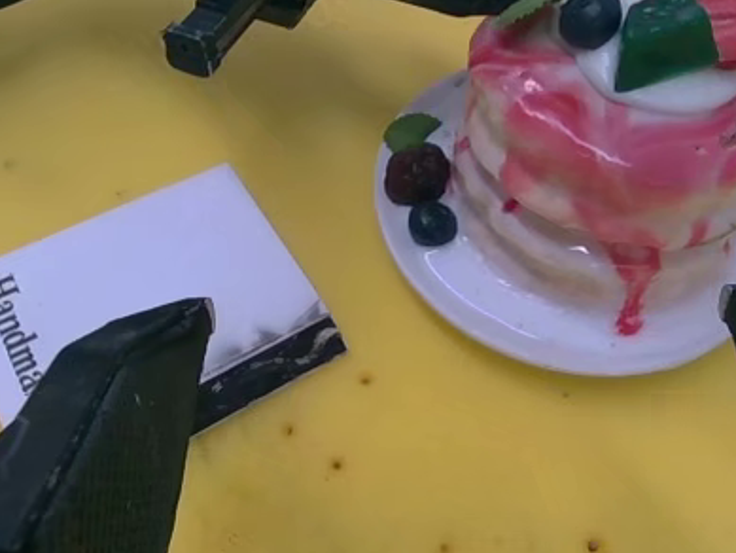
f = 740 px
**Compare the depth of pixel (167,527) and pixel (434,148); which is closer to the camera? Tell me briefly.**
Comparing pixel (167,527) with pixel (434,148), the nearer to the camera is pixel (167,527).

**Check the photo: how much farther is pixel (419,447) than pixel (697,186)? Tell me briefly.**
Compared with pixel (697,186), pixel (419,447) is farther from the lens by 2.8 centimetres.

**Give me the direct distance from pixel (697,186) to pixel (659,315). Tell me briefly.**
Going straight from pixel (697,186) to pixel (659,315) covers 4.6 centimetres.

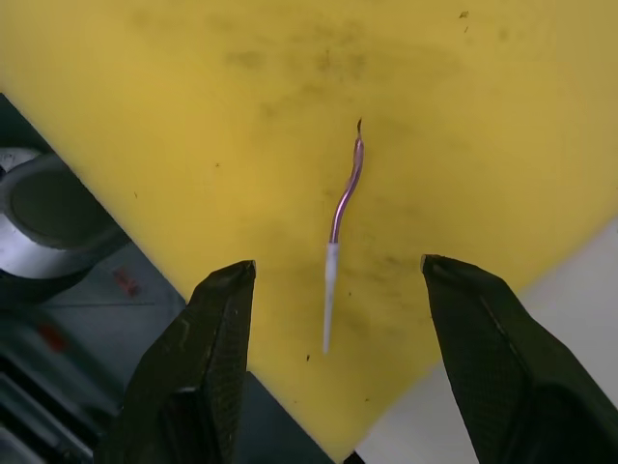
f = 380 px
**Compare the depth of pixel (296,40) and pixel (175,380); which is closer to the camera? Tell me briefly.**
Comparing pixel (296,40) with pixel (175,380), the nearer to the camera is pixel (175,380).

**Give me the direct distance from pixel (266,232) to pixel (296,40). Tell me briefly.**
Going straight from pixel (266,232) to pixel (296,40) covers 6.8 centimetres.

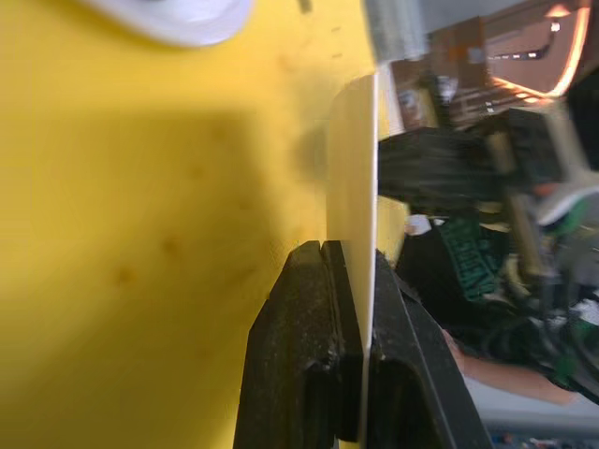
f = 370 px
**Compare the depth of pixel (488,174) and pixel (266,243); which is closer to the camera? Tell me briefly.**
Comparing pixel (488,174) with pixel (266,243), the nearer to the camera is pixel (266,243).

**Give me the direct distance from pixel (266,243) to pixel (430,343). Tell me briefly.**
Going straight from pixel (266,243) to pixel (430,343) covers 8.0 centimetres.

